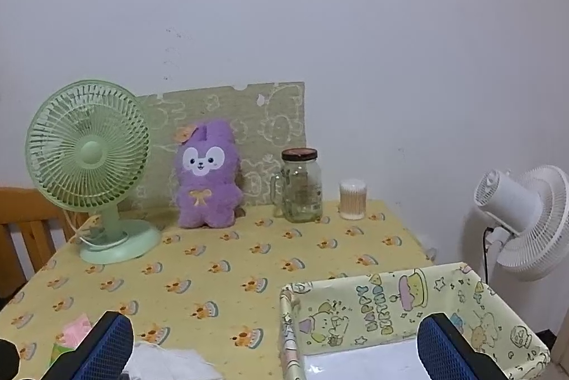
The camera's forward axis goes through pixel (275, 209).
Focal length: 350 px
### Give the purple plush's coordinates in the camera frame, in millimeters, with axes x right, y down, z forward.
[-135, -108, 677]

